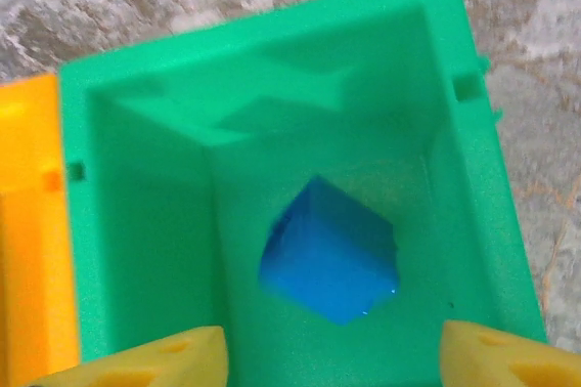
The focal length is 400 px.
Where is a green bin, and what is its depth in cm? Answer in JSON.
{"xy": [143, 212], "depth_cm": 13.1}
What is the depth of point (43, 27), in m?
0.22
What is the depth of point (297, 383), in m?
0.17
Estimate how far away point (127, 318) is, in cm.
11.4
